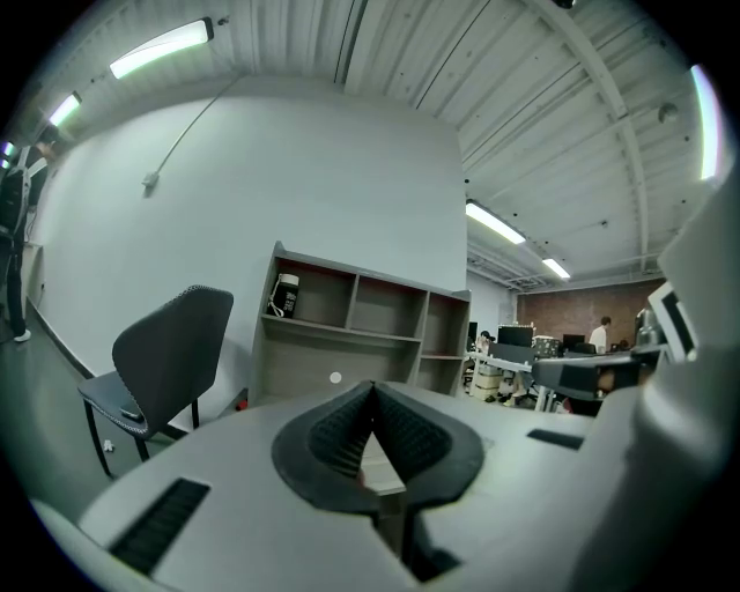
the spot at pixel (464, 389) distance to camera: 3.19 m.
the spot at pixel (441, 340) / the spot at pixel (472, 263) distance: 4.23 m.
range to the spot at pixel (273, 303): 0.59 m.
